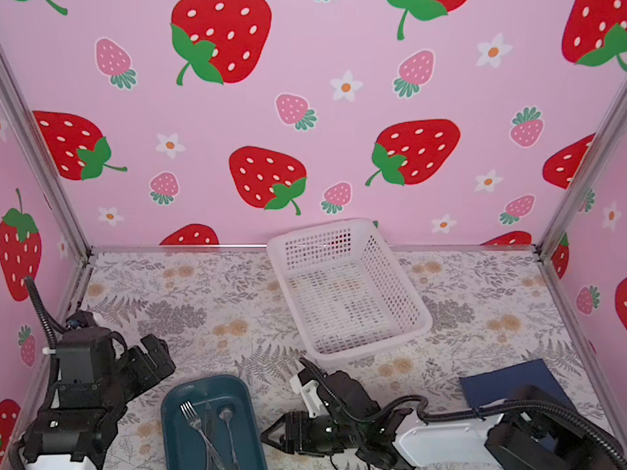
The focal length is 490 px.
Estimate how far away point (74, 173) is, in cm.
110.3
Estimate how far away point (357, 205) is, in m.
1.19
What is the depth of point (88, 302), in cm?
113.9
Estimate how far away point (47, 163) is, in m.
1.06
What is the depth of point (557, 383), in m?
0.99
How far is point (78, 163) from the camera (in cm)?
109.0
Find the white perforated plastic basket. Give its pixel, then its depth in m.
(348, 296), 1.138 m
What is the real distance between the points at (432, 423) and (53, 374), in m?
0.47
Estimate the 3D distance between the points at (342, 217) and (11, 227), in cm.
72.5
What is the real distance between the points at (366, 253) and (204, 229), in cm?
41.6
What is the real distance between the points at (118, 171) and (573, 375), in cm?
108.1
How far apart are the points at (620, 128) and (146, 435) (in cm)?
112.6
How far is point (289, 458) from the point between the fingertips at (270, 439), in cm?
6.3
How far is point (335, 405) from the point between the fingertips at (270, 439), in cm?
22.3
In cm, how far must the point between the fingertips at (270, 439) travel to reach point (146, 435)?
24.6
